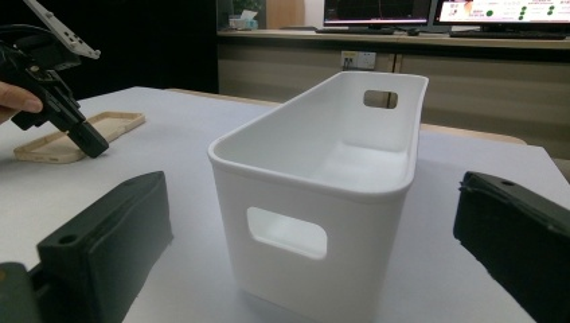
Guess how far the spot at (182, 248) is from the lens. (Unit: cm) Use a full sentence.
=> The range from the camera to the spot at (182, 248) is 22.3 centimeters.
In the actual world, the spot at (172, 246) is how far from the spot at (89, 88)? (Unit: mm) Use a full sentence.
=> The direct distance between the spot at (172, 246) and the spot at (89, 88) works out to 1504 millimeters.
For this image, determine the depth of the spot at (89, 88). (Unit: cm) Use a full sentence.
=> The spot at (89, 88) appears at a camera distance of 139.2 centimeters.
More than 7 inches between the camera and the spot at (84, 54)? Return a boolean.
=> True
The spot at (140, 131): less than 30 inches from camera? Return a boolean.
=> True
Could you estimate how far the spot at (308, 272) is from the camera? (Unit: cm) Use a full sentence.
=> The spot at (308, 272) lies at roughly 14.6 centimeters from the camera.
